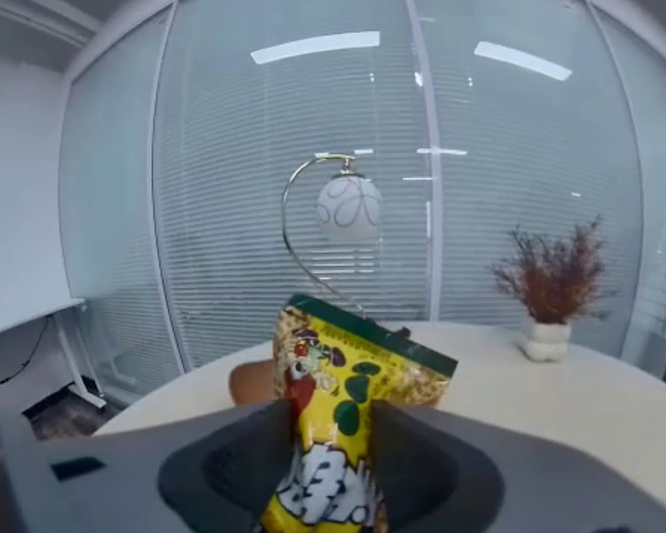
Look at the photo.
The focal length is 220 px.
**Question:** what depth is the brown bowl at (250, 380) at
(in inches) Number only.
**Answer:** 9.6

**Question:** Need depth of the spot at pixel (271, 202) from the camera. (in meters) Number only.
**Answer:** 0.722

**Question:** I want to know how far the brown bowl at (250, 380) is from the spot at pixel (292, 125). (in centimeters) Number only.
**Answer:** 74.2

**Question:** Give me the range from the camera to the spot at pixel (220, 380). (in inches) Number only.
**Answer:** 13.8

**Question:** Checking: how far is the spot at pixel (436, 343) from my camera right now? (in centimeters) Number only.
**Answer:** 46.0

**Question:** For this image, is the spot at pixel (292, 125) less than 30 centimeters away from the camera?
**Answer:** No

